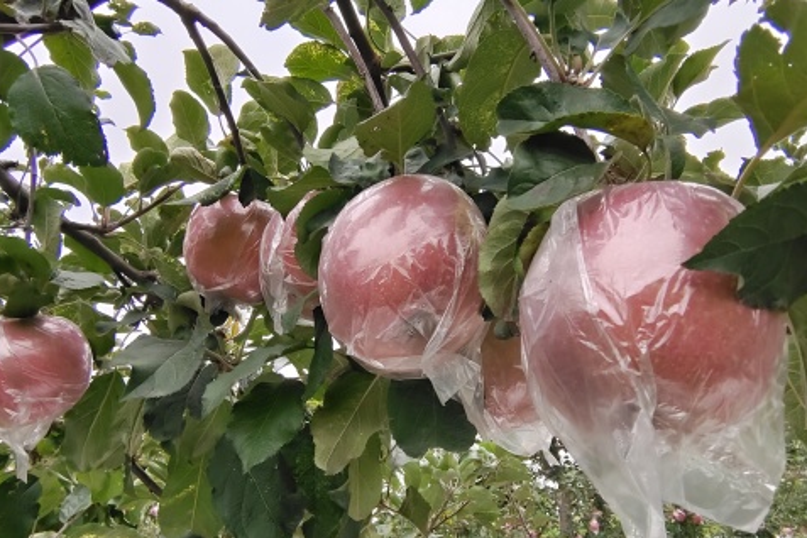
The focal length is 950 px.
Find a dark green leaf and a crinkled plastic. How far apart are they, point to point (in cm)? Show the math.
Dark green leaf: pixel (782, 241), depth ≈ 31.4 cm
Crinkled plastic: pixel (655, 361), depth ≈ 34.5 cm
Difference across the image ≈ 5.4 cm
Depth difference = 34.5 - 31.4 = 3.1 cm
Straight-line distance = sqrt(difference across the image^2 + depth difference^2) = sqrt(5.4^2 + 3.1^2) = 6.2 cm
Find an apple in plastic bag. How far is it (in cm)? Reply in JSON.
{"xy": [403, 274], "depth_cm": 42.4}
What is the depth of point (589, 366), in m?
0.35
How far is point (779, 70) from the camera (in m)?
0.33
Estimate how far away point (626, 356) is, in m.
0.35
